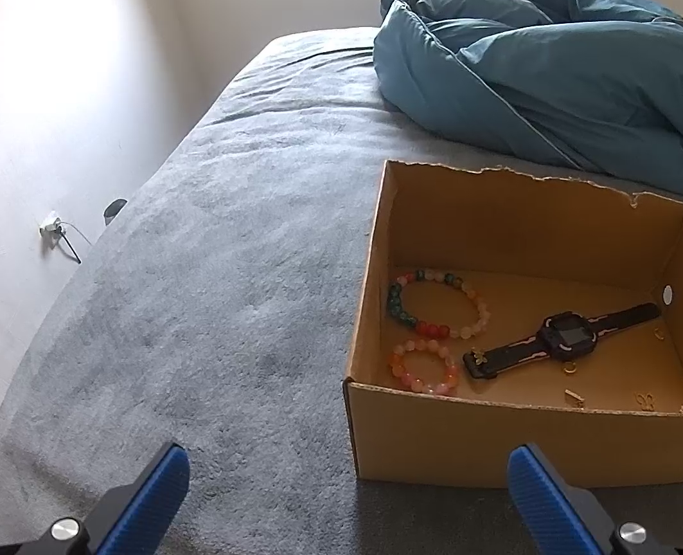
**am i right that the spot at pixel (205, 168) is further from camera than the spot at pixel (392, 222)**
yes

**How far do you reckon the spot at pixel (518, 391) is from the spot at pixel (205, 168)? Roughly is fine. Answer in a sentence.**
The distance from the spot at pixel (518, 391) to the spot at pixel (205, 168) is 0.53 m.

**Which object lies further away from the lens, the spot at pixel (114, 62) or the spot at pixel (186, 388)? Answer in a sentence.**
Comparing the spot at pixel (186, 388) and the spot at pixel (114, 62), the more distant object is the spot at pixel (114, 62).

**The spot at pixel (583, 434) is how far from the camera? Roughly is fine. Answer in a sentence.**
The estimated depth of the spot at pixel (583, 434) from the camera is 0.15 m.

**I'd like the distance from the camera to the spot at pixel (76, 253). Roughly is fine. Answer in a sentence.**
The spot at pixel (76, 253) appears at a camera distance of 1.20 m.

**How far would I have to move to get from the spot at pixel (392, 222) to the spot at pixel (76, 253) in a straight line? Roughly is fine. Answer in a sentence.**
Measured point to point, the spot at pixel (392, 222) and the spot at pixel (76, 253) are 1.31 m apart.

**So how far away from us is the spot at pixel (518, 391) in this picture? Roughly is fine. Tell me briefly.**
The spot at pixel (518, 391) sits 0.27 m from the camera.

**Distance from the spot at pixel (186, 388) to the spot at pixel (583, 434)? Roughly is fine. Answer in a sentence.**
The direct distance between the spot at pixel (583, 434) and the spot at pixel (186, 388) works out to 0.28 m.

